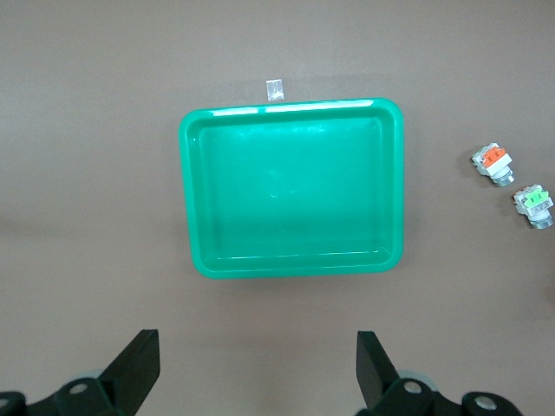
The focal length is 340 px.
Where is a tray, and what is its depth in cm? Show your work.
Pixel: (291, 185)
Edge pixels: (184, 196), (403, 183)
Span in pixels = √((403 − 184)² + (196 − 183)²) = 219 px
True span ≈ 33.2 cm
Depth = focal length × true span / span in pixels = 340 × 33.2 / 219 = 51.5 cm
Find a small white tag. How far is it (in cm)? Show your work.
Pixel: (275, 88)
Edge pixels: (273, 79), (276, 101)
Span in pixels = √((276 − 273)² + (101 − 79)²) = 22 px
True span ≈ 3.2 cm
Depth = focal length × true span / span in pixels = 340 × 3.2 / 22 = 49.5 cm
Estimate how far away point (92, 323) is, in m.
0.595
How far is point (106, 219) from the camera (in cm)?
55.7
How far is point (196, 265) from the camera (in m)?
0.533
